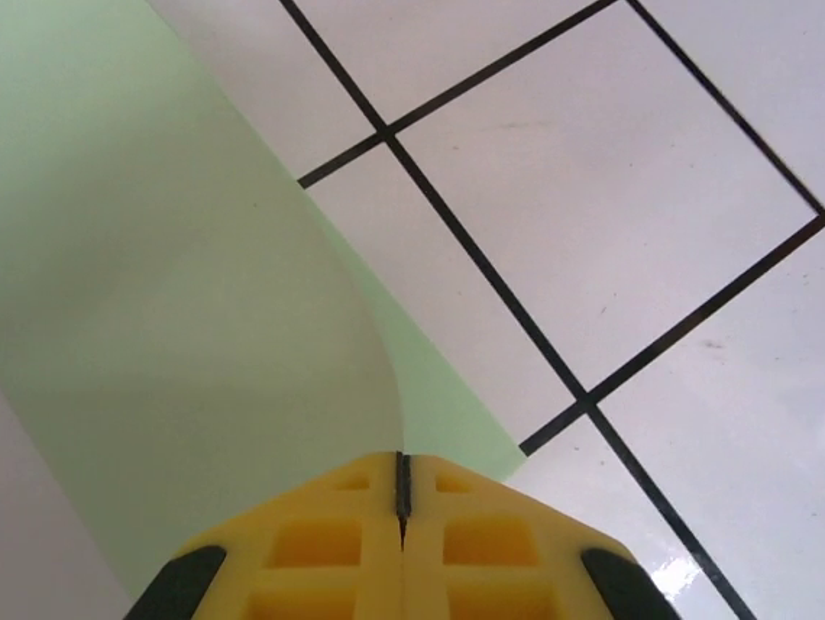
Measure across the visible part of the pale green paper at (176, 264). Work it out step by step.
Actual size ≈ 9.9 cm
Edges: (12, 401), (286, 174)
Apparent size = √((286 − 12)² + (401 − 174)²) = 356 px
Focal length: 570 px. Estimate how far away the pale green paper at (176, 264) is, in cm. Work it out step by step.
Distance from the camera = focal length × actual size / apparent size = 570 × 9.9 / 356 = 15.9 cm
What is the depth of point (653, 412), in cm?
16.2
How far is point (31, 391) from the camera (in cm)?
15.6
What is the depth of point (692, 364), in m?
0.165
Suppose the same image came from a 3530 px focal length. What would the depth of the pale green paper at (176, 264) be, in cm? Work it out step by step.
Distance from the camera = focal length × actual size / apparent size = 3530 × 9.9 / 356 = 98.2 cm
